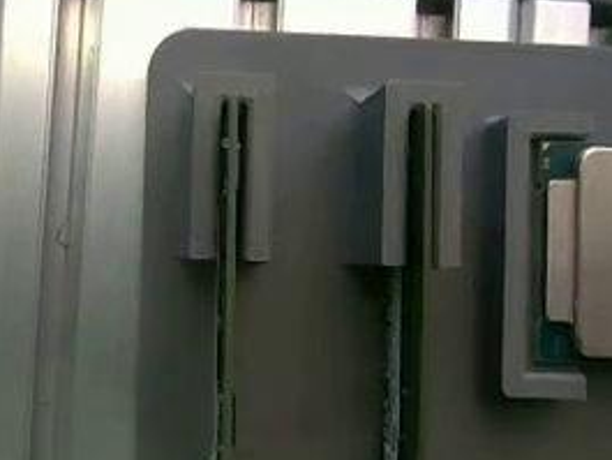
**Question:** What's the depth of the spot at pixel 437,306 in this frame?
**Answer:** 19.8 centimetres

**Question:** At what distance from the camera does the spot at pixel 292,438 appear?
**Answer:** 19.2 centimetres

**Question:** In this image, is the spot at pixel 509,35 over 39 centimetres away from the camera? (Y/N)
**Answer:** N

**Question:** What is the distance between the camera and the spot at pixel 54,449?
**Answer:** 19.2 centimetres

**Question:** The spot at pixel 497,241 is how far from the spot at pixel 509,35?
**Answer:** 4.9 centimetres

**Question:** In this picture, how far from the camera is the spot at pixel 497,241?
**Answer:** 19.7 centimetres

